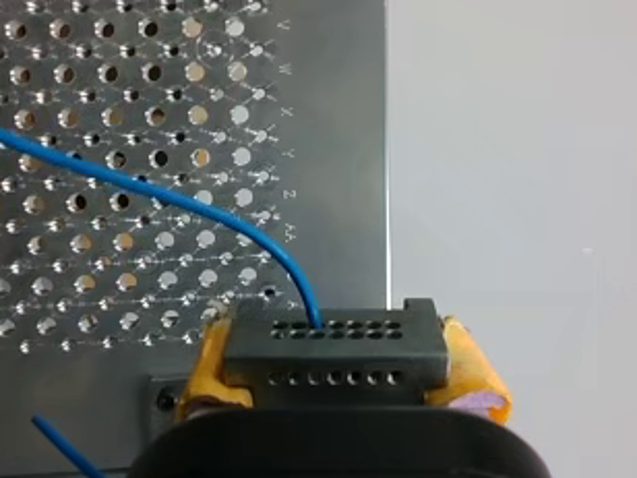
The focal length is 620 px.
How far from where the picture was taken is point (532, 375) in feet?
1.12

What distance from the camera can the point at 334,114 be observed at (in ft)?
1.01

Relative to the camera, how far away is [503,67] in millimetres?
316

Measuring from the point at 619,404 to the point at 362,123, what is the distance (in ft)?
0.70

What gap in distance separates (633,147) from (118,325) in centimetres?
28.1

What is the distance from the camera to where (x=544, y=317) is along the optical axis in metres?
0.34

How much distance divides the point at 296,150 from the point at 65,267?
128 millimetres

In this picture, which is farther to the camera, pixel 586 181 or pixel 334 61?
pixel 586 181

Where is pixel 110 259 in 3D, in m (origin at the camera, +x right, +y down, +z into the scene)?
(-0.103, 0.010, 0.310)

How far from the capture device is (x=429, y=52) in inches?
12.26

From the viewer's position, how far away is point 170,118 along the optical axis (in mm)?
303

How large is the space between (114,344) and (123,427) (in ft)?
0.15

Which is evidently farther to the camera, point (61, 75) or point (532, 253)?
point (532, 253)

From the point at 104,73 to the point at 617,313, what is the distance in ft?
0.96

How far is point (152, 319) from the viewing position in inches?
12.43

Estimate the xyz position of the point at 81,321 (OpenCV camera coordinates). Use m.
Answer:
(-0.119, 0.042, 0.313)

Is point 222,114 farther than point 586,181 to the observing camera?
No

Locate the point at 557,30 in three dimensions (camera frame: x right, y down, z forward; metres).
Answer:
(0.120, -0.104, 0.315)

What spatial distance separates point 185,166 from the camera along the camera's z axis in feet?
1.01

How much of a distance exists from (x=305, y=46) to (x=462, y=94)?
82 mm

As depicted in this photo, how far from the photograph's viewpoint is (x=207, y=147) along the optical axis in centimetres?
30.6
